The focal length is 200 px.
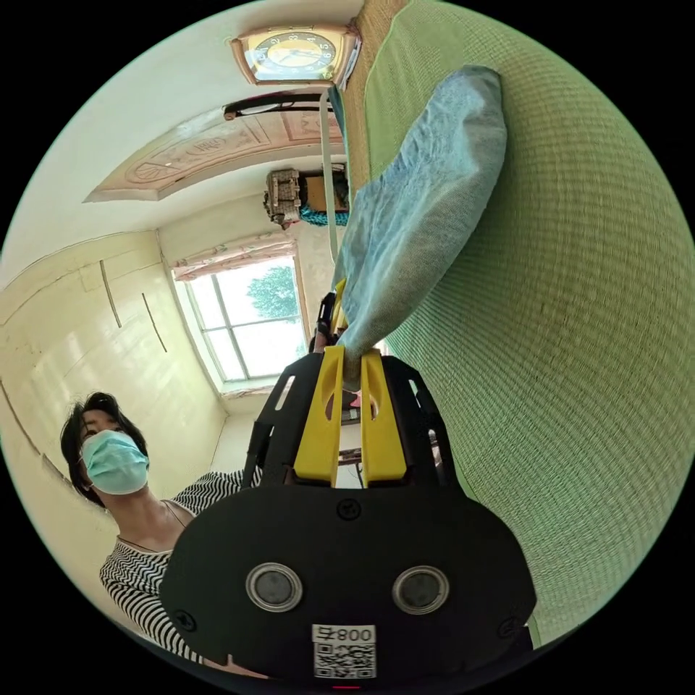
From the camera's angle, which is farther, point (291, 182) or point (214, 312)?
point (214, 312)

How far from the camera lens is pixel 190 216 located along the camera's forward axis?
2.35 m

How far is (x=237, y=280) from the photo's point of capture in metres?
3.31

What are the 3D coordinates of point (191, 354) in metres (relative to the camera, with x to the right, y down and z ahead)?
(-3.338, 0.009, 3.502)

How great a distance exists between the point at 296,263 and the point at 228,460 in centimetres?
406.1

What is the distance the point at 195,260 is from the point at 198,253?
0.14 m

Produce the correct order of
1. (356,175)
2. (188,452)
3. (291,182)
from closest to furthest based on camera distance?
(356,175) < (291,182) < (188,452)

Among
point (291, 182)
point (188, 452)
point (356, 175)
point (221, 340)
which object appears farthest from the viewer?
point (221, 340)

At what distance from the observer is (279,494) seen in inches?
1.86

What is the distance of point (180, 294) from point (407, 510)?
4.70 m

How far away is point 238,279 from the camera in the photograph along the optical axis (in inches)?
130.16

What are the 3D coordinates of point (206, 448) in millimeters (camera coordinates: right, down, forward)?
(-2972, 1956, 3308)

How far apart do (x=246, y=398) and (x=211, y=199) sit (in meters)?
4.15

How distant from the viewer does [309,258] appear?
3153mm

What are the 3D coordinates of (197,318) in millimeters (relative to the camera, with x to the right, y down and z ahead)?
(-3262, -747, 3574)

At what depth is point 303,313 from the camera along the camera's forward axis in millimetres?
3684

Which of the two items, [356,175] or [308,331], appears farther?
[308,331]

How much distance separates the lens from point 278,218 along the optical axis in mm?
2008

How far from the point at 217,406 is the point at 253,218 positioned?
409.7 centimetres

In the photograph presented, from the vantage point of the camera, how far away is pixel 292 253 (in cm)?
301.8

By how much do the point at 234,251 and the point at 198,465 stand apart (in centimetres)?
395.9

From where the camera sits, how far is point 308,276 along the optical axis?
332.3 centimetres
